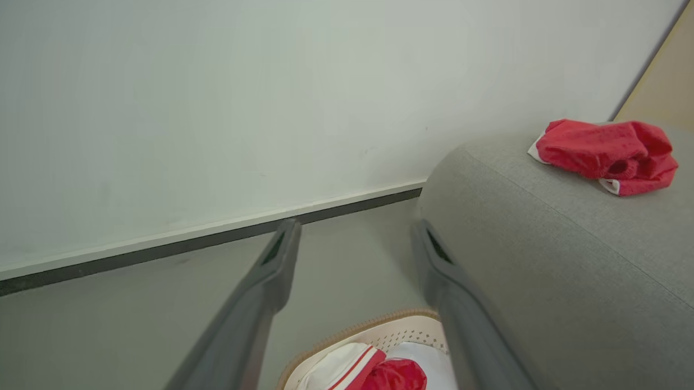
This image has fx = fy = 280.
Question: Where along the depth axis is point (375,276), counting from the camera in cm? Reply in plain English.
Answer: 67.2 centimetres.

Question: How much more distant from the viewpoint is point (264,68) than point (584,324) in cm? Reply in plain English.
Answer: 14.7 centimetres behind.

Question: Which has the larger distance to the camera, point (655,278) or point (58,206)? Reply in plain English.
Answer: I think point (58,206).

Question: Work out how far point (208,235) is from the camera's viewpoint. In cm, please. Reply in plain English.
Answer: It's about 65.4 centimetres away.

